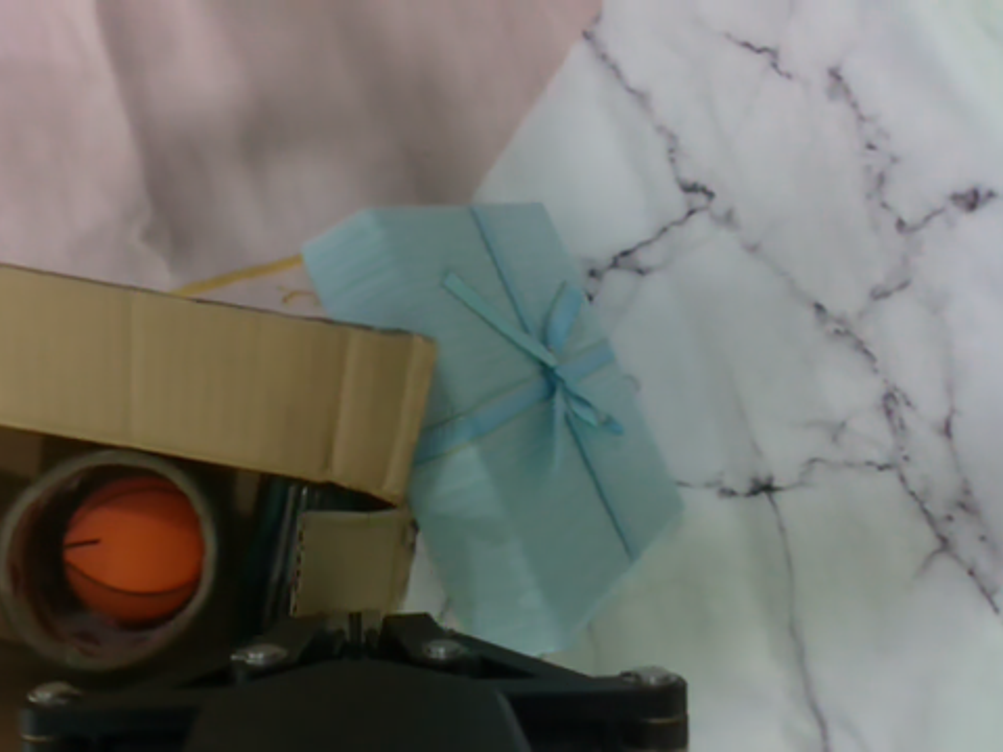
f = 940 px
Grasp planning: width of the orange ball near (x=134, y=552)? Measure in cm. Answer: 5.6cm
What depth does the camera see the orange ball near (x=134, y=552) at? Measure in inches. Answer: 14.8in
